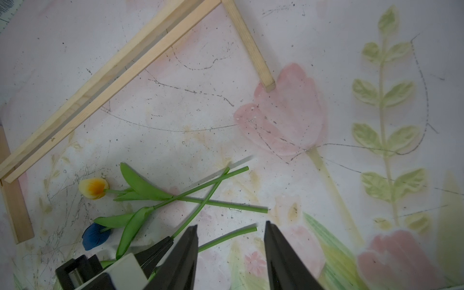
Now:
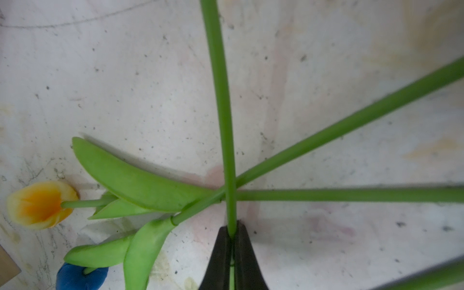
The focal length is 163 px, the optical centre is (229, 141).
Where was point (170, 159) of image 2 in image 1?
[158, 180]
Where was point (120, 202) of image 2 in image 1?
[134, 192]
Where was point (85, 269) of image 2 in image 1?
[103, 228]
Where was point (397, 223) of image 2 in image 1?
[221, 215]
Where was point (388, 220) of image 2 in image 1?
[219, 213]
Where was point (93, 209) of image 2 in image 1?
[114, 196]
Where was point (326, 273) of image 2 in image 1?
[202, 234]
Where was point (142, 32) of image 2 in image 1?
[161, 137]
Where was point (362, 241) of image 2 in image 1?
[213, 221]
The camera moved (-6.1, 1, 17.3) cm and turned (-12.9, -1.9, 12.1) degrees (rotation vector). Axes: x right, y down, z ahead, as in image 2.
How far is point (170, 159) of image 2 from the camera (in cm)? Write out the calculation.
Match in image 1: (158, 180)
Lens distortion: small
With the camera's turn undone = (158, 180) rotated by (12.9, 1.9, -12.1) degrees = (172, 155)
Disparity in y = 155 − 159 = -4 px, too small to triangulate
Estimated depth ≈ 9.9 cm
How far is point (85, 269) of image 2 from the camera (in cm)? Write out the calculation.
Match in image 1: (103, 228)
Lens distortion: small, but non-square pixels can throw off triangulation
Estimated depth ≈ 13.7 cm
